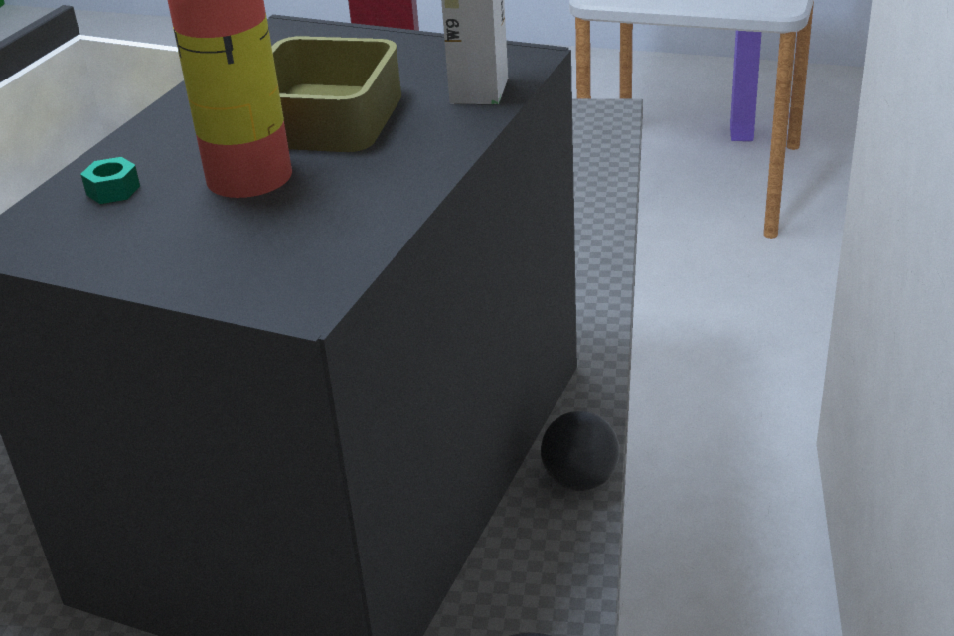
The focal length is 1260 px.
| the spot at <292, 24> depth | 1101 millimeters |
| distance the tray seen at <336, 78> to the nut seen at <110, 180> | 212 millimeters |
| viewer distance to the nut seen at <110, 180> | 849 millimeters |
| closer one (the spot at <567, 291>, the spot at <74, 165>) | the spot at <74, 165> |
